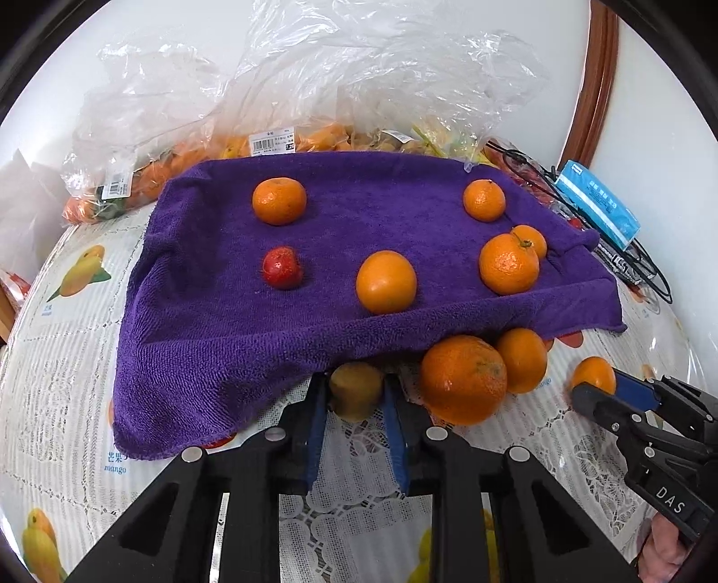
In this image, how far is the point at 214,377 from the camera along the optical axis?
8.6 centimetres

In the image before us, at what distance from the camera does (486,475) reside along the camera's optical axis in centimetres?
6.1

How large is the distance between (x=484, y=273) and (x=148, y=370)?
0.632 ft

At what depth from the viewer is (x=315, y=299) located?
0.508 feet

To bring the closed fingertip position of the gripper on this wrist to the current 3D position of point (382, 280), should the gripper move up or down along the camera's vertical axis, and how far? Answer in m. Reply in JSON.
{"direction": "up", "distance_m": 0.050}

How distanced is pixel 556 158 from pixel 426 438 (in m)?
0.737

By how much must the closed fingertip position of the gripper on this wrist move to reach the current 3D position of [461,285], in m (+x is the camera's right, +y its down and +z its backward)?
(0.072, -0.052, -0.044)

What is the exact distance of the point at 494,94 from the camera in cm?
15.4

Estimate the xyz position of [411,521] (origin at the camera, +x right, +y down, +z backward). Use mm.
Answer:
(24, 88, -89)

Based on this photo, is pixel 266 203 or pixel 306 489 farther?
pixel 266 203

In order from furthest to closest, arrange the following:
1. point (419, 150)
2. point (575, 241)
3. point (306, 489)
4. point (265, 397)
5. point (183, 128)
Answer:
point (419, 150), point (575, 241), point (183, 128), point (265, 397), point (306, 489)

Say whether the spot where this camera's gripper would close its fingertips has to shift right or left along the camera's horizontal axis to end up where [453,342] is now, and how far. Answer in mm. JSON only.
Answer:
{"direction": "right", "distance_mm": 43}

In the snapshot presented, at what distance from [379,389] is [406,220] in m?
0.157

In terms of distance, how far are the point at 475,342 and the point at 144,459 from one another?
16.3 cm

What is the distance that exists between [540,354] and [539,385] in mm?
33

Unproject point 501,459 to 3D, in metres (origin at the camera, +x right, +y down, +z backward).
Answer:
(0.044, 0.044, -0.065)

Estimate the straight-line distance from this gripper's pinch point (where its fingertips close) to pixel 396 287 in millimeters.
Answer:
51

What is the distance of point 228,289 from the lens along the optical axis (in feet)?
0.501

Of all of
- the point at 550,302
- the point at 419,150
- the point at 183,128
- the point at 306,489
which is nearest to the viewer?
the point at 306,489

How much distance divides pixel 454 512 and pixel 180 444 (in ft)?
0.349

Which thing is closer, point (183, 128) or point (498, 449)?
point (498, 449)

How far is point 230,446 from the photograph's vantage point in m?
0.103

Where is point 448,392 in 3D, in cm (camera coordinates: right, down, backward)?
(3.8, 3.2, -10.3)

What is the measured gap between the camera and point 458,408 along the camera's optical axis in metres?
0.103

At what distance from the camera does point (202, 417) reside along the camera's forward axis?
8.8cm

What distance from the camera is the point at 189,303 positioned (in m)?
0.124

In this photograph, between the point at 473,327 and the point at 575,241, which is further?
the point at 575,241
